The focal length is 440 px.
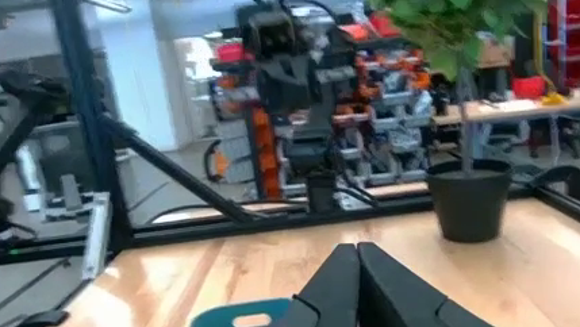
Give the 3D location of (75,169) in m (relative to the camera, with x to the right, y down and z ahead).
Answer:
(-1.452, 0.045, 3.023)

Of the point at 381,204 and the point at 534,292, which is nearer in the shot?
the point at 534,292

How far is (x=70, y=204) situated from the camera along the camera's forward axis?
9.791 ft

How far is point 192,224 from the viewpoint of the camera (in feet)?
2.560

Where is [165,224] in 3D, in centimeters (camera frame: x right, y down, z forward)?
(-22.5, 11.3, 80.0)

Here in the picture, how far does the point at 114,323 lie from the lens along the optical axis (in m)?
0.508

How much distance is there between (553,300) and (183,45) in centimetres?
486.0

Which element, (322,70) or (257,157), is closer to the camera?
(322,70)

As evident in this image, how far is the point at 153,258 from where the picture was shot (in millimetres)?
698

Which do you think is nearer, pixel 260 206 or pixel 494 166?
pixel 494 166

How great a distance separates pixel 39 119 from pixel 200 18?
4237 millimetres

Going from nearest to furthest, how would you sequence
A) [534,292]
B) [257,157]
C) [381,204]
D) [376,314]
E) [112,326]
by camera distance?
1. [376,314]
2. [534,292]
3. [112,326]
4. [381,204]
5. [257,157]

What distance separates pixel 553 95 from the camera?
7.692ft

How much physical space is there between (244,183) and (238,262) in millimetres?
2093

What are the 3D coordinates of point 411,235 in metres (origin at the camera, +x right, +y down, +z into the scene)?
(0.180, 0.107, 0.634)

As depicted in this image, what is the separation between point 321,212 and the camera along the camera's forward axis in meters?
0.745

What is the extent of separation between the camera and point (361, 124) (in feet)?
7.391

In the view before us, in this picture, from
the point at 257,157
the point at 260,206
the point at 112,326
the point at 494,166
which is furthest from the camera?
the point at 257,157

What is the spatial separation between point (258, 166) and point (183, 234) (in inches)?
70.50

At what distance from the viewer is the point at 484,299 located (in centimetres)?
44.0

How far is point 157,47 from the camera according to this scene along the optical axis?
4829 millimetres

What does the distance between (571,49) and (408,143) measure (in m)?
2.317

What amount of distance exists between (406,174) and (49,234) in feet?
5.690
